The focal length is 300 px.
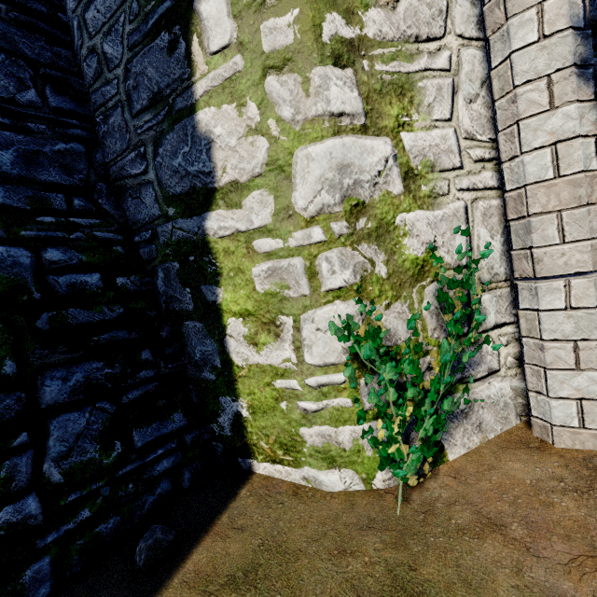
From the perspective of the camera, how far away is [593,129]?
217 cm

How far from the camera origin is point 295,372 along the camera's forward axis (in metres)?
2.64

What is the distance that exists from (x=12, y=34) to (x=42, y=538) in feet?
16.3

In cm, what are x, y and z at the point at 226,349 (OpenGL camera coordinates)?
(-74, -52, -304)

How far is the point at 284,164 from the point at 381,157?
784 mm

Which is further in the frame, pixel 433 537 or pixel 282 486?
pixel 282 486

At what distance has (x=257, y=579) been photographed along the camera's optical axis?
6.57 ft

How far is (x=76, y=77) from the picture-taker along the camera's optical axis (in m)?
3.69

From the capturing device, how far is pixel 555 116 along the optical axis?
218 centimetres

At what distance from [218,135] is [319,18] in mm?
1163

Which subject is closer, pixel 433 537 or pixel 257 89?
pixel 433 537

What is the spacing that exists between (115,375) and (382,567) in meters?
2.73

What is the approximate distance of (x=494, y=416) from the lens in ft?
9.24

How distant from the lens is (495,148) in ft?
8.80

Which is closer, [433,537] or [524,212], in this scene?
[433,537]

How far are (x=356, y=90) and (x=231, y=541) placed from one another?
367 centimetres

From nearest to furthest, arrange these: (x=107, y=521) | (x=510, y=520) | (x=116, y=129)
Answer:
(x=510, y=520)
(x=107, y=521)
(x=116, y=129)

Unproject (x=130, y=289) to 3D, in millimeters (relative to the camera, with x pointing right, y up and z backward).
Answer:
(-1846, 97, -3273)

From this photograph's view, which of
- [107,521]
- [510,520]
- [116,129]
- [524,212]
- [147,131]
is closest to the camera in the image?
[510,520]

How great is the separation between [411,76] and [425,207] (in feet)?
3.52

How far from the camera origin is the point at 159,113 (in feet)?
9.71

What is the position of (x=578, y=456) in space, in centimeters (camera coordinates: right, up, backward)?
(223, -126, -237)

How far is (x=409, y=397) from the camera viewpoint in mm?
2268
